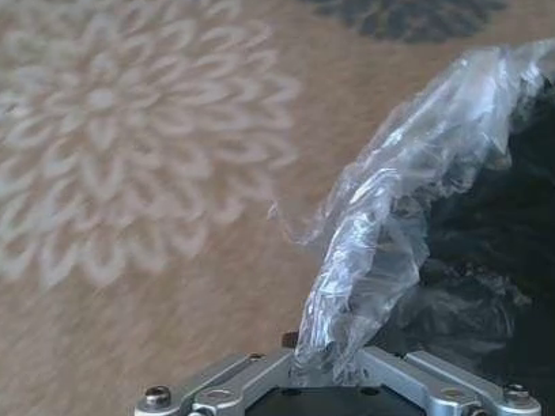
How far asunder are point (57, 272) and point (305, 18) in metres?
0.435

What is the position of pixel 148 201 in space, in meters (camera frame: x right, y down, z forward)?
(-0.131, -0.006, 0.550)

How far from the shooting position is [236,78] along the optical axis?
63.7 centimetres

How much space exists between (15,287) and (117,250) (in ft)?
0.314

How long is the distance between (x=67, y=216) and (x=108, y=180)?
0.182 feet

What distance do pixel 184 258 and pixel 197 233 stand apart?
31 mm

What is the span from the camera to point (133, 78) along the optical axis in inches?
24.47

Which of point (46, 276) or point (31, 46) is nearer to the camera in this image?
point (46, 276)

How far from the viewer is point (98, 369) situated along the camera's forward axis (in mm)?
468

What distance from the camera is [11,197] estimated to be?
1.759ft

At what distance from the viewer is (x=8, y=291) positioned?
0.492 meters

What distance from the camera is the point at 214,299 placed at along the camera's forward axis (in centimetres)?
50.9

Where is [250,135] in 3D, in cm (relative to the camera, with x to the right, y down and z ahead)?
(-2.9, -8.1, 60.1)

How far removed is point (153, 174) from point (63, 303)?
15.7 centimetres

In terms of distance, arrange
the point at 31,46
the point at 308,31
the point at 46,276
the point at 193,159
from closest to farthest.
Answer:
1. the point at 46,276
2. the point at 193,159
3. the point at 31,46
4. the point at 308,31

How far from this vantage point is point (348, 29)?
0.695m

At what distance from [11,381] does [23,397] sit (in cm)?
1.9

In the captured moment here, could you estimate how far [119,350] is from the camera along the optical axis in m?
0.477

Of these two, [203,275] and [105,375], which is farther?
[203,275]

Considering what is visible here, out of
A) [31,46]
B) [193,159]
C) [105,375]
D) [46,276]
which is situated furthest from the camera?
[31,46]

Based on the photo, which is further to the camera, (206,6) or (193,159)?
(206,6)

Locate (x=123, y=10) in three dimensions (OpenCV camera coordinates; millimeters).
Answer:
(-191, -245, 669)

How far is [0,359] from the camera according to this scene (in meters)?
0.464
